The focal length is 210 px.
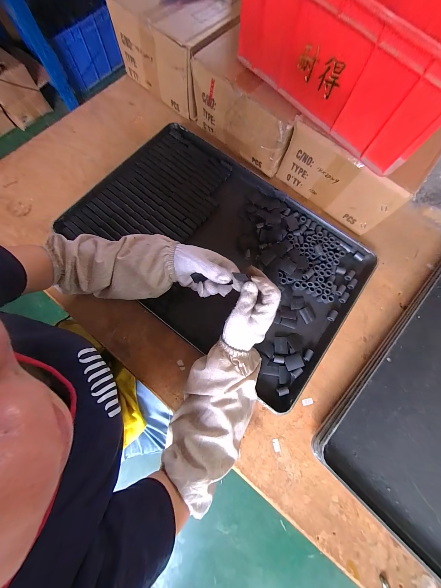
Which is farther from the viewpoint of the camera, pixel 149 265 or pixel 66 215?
pixel 66 215

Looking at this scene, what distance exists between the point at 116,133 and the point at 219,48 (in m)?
0.305

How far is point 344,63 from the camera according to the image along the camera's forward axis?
30.0cm

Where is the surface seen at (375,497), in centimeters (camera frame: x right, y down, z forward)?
(25.6, 33.5, 34.4)

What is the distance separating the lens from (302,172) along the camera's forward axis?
1.507 ft

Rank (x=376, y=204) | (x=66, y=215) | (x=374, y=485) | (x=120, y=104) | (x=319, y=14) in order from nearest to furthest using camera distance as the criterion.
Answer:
(x=319, y=14) → (x=374, y=485) → (x=376, y=204) → (x=66, y=215) → (x=120, y=104)

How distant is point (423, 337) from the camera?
42.1cm

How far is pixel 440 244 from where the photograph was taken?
19.21 inches

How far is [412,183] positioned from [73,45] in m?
2.227

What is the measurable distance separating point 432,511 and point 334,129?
2.175ft

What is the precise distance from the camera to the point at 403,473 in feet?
1.167

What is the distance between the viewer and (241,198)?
19.47 inches

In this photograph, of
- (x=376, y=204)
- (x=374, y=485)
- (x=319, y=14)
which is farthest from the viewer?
(x=376, y=204)

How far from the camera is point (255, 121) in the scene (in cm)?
43.3

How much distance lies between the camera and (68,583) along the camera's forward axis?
0.158 metres

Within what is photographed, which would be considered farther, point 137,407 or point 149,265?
point 137,407

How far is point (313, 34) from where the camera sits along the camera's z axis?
315 millimetres

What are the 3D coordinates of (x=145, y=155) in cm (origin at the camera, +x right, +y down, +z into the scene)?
(-18.0, -33.0, 49.9)

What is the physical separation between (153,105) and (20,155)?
0.353 meters

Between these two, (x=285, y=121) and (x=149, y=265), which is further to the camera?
(x=285, y=121)

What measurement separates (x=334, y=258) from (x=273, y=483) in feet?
1.448

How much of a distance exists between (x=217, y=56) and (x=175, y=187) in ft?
0.922

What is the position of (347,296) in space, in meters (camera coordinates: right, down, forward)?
(0.269, 0.005, 0.443)
